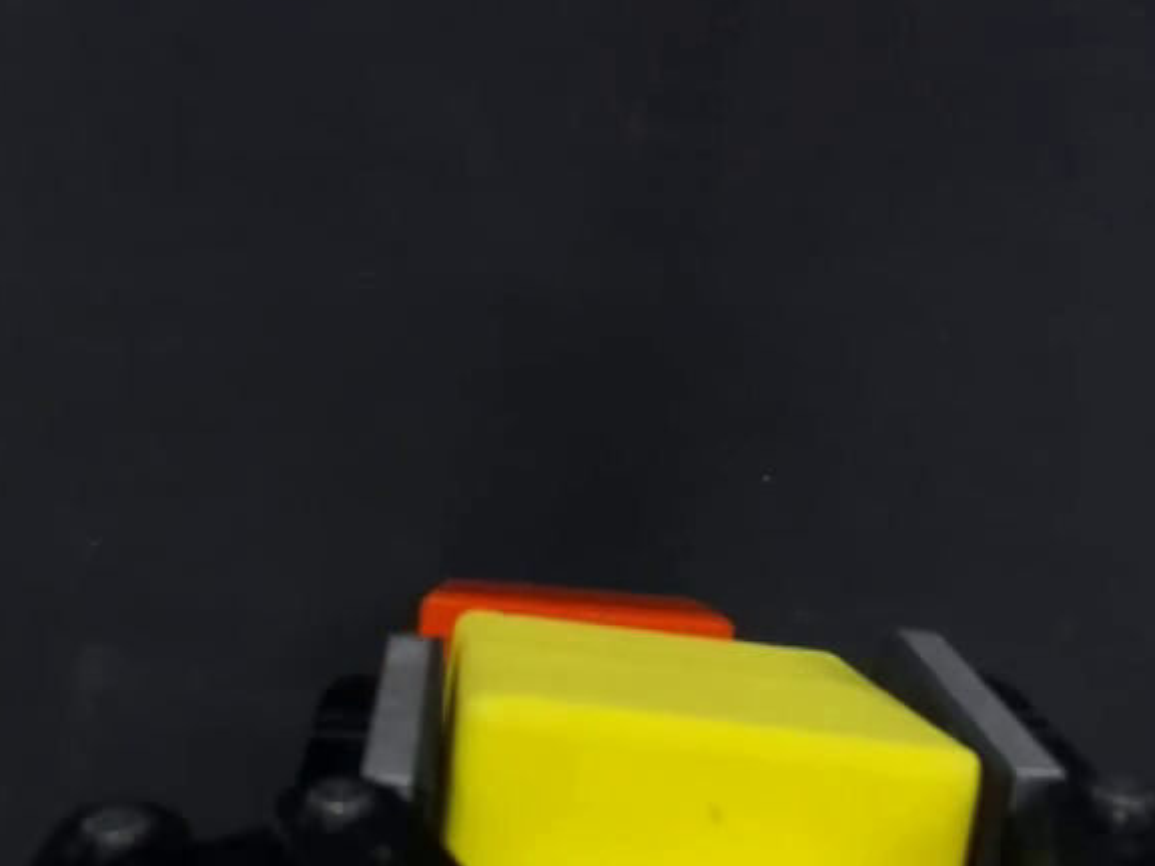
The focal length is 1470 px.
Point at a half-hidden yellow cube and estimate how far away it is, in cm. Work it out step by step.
Location: (704, 788)
Endpoints: (449, 797), (965, 856)
Size in pixels = sqrt((965 - 449)^2 + (856 - 797)^2) = 519 px
Real size ≈ 4.9 cm
Distance from the camera = focal length * real size / size in pixels = 1470 * 4.9 / 519 = 13.9 cm
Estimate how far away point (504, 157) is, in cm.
28.2
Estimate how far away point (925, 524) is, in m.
0.281
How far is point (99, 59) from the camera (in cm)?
28.9
